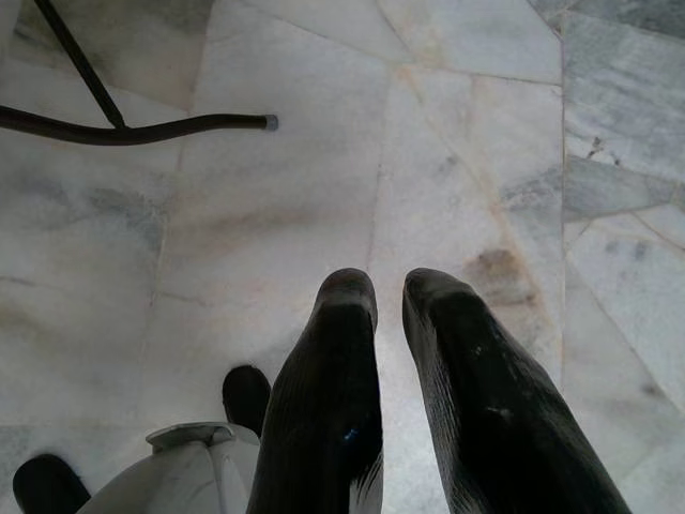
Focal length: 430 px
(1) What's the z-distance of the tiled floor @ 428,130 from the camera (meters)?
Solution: 0.716 m
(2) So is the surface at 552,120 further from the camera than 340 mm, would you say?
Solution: Yes
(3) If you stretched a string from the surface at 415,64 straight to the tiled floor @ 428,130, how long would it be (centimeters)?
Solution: 12.2 cm
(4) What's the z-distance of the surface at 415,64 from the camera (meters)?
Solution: 0.739 m
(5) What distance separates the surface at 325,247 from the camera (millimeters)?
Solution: 662 mm
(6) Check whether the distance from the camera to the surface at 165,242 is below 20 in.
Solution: No
